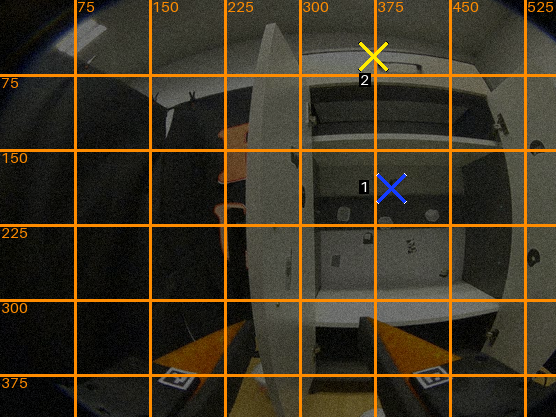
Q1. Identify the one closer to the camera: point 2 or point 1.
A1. point 2

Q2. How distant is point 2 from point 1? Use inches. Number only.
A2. 17.4

